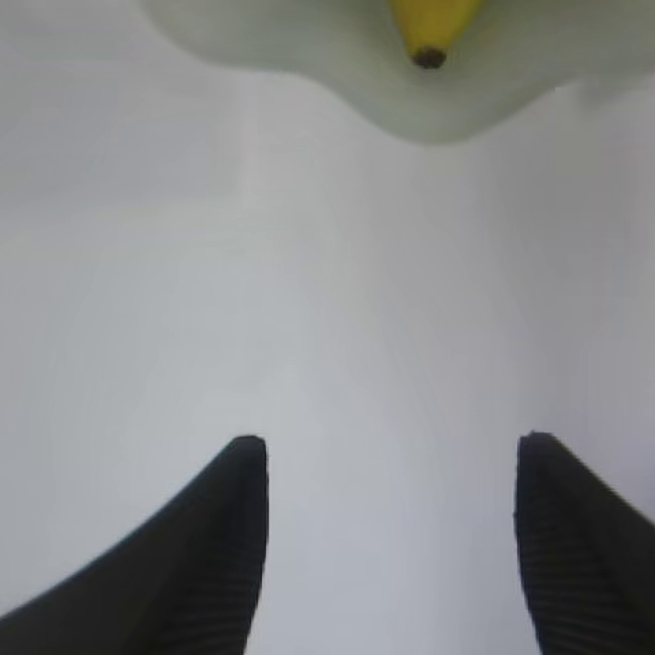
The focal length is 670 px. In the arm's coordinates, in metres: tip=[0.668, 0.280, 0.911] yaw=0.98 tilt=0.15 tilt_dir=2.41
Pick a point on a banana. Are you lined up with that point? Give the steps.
Banana: pixel (430, 23)
Going straight down, the gripper lands at: (382, 311)
Offset right in the picture ≈ 0.013 m
Offset up in the picture ≈ 0.097 m
Picture right, in the arm's axes = (cos(yaw), sin(yaw)) = (cos(0.98), sin(0.98)) = (0.557, 0.830)
Picture up, in the arm's axes = (-sin(yaw), cos(yaw)) = (-0.830, 0.557)
Move = offset right × picture right + offset up × picture up = 0.013 × (0.557, 0.830) + 0.097 × (-0.830, 0.557) = (-0.073, 0.065) m
Goal = tip + move = (0.668, 0.280) + (-0.073, 0.065) = (0.595, 0.345) m
Distance to move = √((-0.073)² + 0.065²) = 0.098 m
Lined up (within 0.02 m)? 0.098 ≥ 0.02, so no
